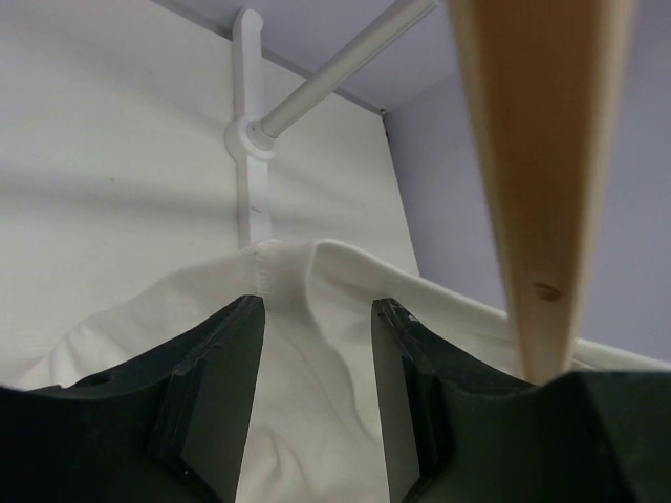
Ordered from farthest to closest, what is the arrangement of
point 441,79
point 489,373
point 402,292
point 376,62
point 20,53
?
point 441,79, point 376,62, point 20,53, point 402,292, point 489,373

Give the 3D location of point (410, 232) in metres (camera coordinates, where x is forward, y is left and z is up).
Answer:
(0.761, -0.147, 0.047)

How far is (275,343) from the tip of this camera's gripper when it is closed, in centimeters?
4.6

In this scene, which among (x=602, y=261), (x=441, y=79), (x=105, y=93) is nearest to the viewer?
(x=105, y=93)

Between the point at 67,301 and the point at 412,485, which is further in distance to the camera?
the point at 67,301

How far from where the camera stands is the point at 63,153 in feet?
1.052

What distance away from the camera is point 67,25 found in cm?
35.3

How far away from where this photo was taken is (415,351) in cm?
9.1

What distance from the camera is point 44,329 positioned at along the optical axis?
279 millimetres

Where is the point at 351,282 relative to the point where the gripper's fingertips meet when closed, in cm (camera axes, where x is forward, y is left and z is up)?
(1.1, -1.3, 0.7)

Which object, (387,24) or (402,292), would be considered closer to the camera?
(402,292)

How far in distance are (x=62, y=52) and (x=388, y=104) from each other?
22.00 inches

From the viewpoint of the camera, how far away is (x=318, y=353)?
178 millimetres

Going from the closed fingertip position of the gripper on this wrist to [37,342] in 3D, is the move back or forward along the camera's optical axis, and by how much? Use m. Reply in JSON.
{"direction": "forward", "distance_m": 0.124}

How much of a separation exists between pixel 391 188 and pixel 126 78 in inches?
17.26

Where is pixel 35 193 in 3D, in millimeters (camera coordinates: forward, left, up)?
(298, 218, 47)

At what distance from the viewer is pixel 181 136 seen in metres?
0.410

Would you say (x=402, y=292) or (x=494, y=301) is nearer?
(x=402, y=292)

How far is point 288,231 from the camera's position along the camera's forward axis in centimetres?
48.5

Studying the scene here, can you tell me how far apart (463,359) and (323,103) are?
59.2cm

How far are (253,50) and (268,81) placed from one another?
0.151 feet

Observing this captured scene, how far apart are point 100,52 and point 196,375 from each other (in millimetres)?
402

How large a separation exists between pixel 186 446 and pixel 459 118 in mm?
733

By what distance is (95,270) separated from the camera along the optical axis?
31.4cm

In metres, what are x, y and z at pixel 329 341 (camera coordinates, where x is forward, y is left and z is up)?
(0.170, 0.001, -0.035)

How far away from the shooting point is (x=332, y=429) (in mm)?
197

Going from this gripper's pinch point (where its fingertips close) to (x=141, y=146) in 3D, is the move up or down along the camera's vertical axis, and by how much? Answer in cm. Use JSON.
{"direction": "up", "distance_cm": 11.9}
